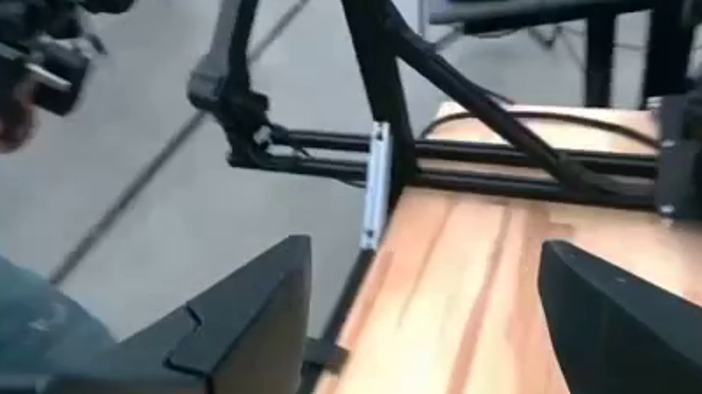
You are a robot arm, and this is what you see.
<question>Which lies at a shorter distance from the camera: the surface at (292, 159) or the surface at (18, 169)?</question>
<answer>the surface at (292, 159)</answer>
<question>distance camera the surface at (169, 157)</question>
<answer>2.50 meters</answer>
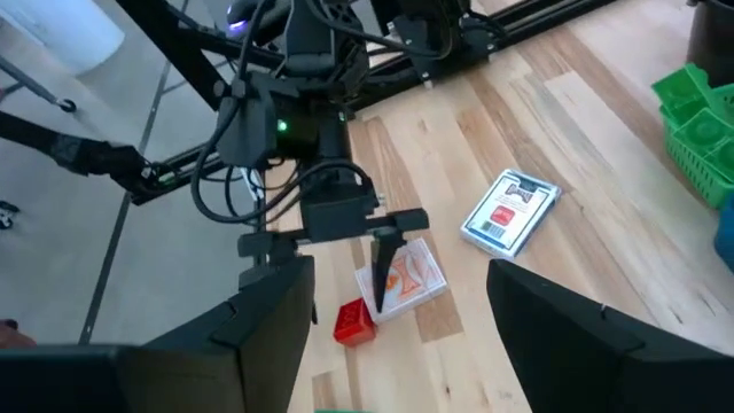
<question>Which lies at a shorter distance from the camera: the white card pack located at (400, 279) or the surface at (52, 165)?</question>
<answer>the white card pack located at (400, 279)</answer>
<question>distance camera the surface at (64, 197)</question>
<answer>2.66 meters</answer>
